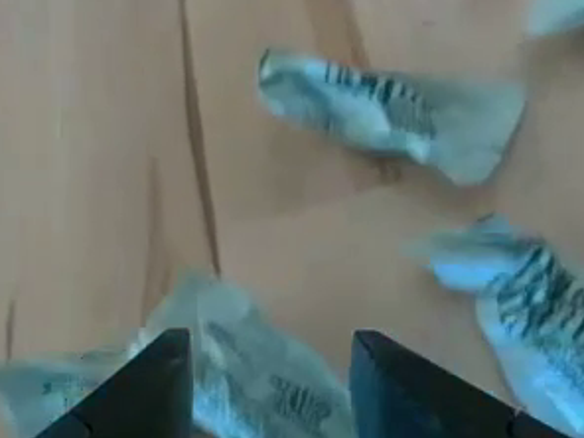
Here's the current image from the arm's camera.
Between the spot at pixel 135,206 and the spot at pixel 18,385, the one lying at greater depth is the spot at pixel 135,206.
The depth at the spot at pixel 488,435 is 7.1 cm.
The spot at pixel 454,208 lies at roughly 13.7 cm from the camera.
